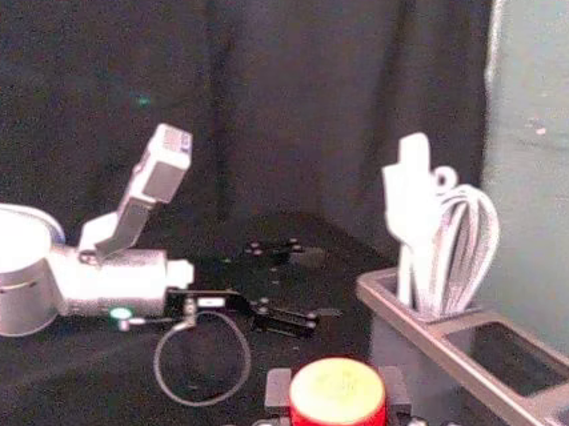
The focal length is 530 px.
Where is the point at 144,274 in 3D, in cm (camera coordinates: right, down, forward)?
(-11.2, 4.9, 42.6)

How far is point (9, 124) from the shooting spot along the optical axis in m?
0.752

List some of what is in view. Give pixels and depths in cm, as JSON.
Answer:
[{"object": "red cap", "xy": [336, 416], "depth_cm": 14.5}]

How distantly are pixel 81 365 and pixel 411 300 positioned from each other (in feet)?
1.093

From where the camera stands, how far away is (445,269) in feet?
1.111

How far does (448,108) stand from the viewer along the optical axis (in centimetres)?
93.5

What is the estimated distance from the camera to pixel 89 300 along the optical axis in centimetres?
41.8

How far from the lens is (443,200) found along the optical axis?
0.321 m

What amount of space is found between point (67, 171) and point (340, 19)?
49.7cm

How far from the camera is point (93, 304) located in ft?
1.379

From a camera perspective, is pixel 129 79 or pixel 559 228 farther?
pixel 559 228

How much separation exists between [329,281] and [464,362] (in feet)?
1.428

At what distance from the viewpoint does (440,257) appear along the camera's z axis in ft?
1.116

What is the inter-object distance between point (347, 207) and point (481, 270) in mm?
661

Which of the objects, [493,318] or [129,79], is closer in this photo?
[493,318]

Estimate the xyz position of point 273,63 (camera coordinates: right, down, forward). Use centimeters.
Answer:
(-1.7, -24.4, 84.6)

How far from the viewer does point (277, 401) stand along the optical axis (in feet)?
0.529

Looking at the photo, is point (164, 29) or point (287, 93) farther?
point (287, 93)
